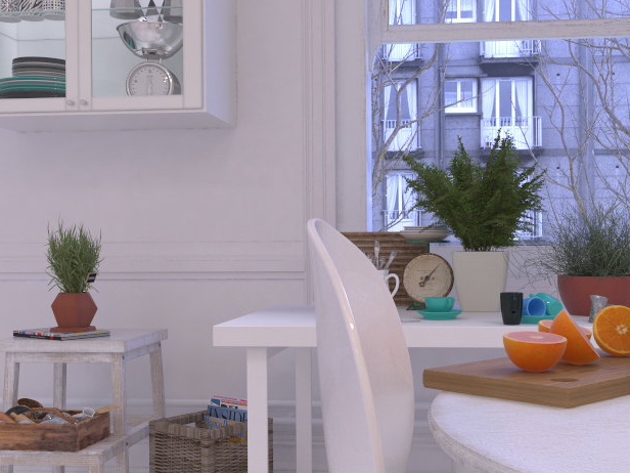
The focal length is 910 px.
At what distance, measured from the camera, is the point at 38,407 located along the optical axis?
2644mm

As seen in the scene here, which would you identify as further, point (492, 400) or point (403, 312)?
point (403, 312)

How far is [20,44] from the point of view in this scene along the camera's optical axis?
9.77 feet

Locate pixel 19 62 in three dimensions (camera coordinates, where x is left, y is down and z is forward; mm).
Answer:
(942, -554, 2978)

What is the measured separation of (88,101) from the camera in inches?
116

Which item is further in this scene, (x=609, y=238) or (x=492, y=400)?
(x=609, y=238)

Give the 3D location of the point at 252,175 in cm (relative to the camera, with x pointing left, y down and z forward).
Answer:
(22, -22, 326)

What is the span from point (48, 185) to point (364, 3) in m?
1.32

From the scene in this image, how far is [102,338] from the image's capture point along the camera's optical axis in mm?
2805

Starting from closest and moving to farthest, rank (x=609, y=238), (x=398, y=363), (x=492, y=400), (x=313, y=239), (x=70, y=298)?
(x=313, y=239), (x=492, y=400), (x=398, y=363), (x=609, y=238), (x=70, y=298)

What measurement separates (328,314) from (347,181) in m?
2.44

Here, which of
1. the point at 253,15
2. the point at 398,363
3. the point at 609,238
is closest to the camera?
the point at 398,363

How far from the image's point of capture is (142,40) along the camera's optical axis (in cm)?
291

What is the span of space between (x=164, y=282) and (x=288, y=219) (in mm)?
508

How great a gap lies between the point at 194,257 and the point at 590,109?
13.0 feet

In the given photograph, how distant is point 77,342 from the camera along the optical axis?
9.00 ft

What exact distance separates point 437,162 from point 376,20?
322cm

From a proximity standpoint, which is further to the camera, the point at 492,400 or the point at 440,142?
the point at 440,142

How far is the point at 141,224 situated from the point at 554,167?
3.83 meters

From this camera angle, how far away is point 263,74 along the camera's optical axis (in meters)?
3.26

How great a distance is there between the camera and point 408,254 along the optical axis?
9.38 ft

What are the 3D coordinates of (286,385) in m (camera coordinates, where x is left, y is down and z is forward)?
(0.10, 0.53, 3.23)

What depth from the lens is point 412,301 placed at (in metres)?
2.86
